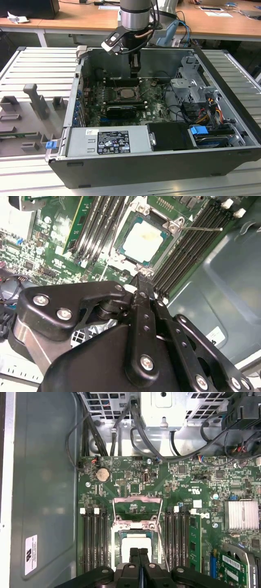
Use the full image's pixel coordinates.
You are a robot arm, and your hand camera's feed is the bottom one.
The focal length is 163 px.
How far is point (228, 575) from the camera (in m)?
0.202
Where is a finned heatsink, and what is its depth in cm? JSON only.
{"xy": [240, 514], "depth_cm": 23.7}
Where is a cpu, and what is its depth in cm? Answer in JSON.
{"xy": [129, 541], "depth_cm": 23.7}
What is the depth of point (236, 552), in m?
0.193
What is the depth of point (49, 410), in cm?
16.9
